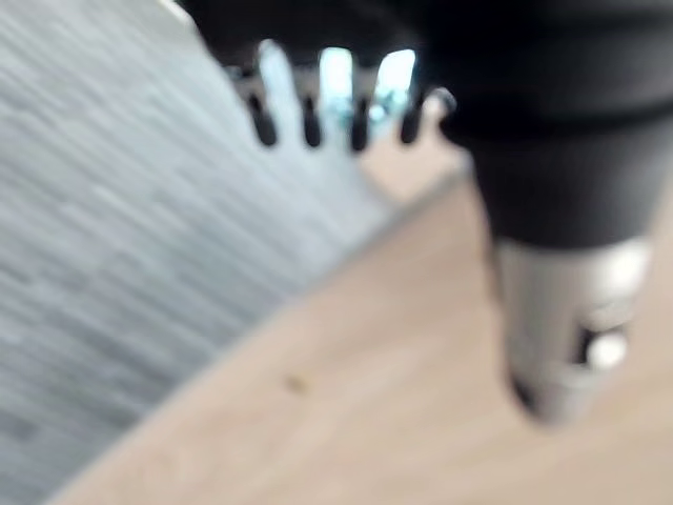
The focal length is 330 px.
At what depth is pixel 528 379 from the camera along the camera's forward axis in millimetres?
134

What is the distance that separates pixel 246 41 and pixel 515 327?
13.5 centimetres

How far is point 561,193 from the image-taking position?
7.0 centimetres

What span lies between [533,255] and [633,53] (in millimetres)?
47

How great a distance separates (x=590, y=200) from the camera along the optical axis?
6.9 centimetres

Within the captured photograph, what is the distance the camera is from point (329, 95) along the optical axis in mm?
201

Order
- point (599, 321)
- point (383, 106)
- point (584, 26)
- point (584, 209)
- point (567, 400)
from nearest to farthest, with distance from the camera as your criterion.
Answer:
point (584, 26) → point (584, 209) → point (599, 321) → point (567, 400) → point (383, 106)

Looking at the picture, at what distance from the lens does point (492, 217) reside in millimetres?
85

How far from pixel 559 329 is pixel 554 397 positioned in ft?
0.159

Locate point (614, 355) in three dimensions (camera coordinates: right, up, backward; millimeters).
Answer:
(92, -28, -111)

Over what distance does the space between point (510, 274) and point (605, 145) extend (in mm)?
43

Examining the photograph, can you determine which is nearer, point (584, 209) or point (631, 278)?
point (584, 209)

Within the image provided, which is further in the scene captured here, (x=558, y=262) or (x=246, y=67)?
(x=246, y=67)

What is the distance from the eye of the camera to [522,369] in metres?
0.131

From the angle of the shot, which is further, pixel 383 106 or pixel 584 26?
pixel 383 106

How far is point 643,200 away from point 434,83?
0.059m

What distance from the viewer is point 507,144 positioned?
2.62 inches

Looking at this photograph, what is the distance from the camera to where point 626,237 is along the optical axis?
85mm

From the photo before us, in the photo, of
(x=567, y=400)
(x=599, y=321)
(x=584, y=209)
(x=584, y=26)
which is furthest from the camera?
(x=567, y=400)

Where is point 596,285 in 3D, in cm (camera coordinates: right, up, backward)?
(6.8, -0.4, -8.8)

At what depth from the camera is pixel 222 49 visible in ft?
0.407

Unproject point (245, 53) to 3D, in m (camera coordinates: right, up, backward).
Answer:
(-0.037, 0.082, -0.124)

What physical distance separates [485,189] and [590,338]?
59 millimetres
